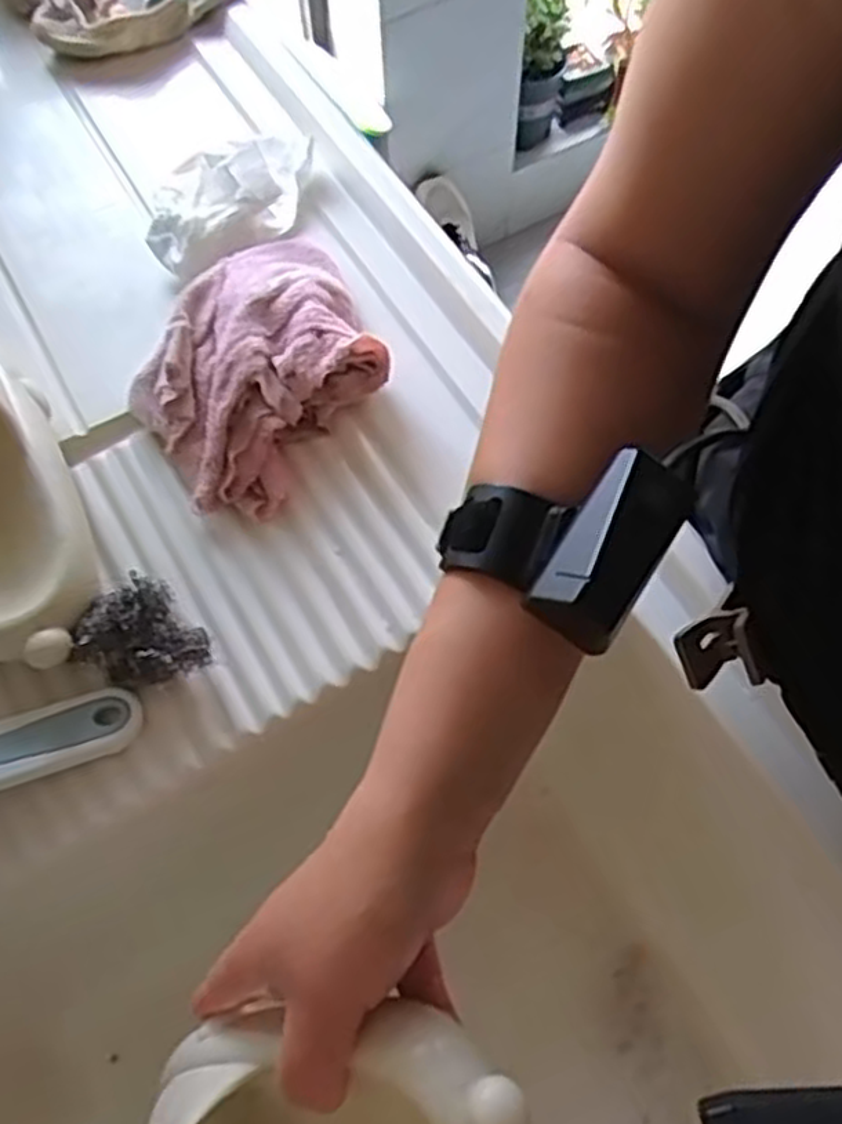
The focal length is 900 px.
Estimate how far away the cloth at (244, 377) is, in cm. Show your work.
Opposite edges: (339, 272), (172, 466)
Real span ≈ 14.3 cm
Apparent span = √((339 − 172)² + (466 − 272)²) = 256 px
Distance = focal length × real span / apparent span = 900 × 14.3 / 256 = 50.3 cm
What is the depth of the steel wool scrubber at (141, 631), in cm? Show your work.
Opposite edges: (130, 572), (208, 665)
Real span ≈ 6.0 cm
Apparent span = √((208 − 130)² + (665 − 572)²) = 121 px
Distance = focal length × real span / apparent span = 900 × 6.0 / 121 = 44.6 cm
